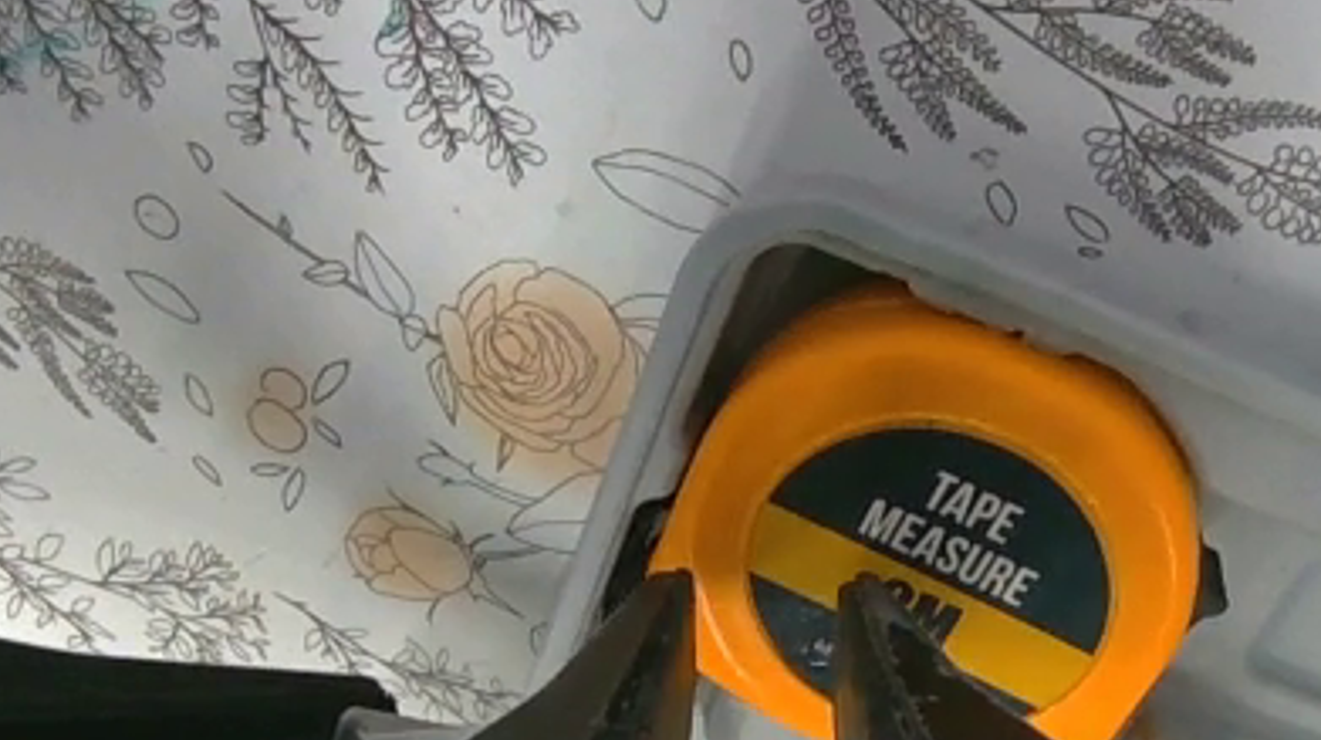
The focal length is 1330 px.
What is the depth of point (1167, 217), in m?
0.152
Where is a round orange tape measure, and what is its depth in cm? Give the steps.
Location: (903, 444)
Opposite edges: (698, 450), (1182, 642)
Size in the image = sqrt((1182 - 698)**2 + (642 - 450)**2) = 521 px
Real size ~ 5.7 cm
Depth = focal length * real size / size in the image = 1330 * 5.7 / 521 = 14.6 cm
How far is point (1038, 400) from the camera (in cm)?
13.6
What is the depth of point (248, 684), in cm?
16.1
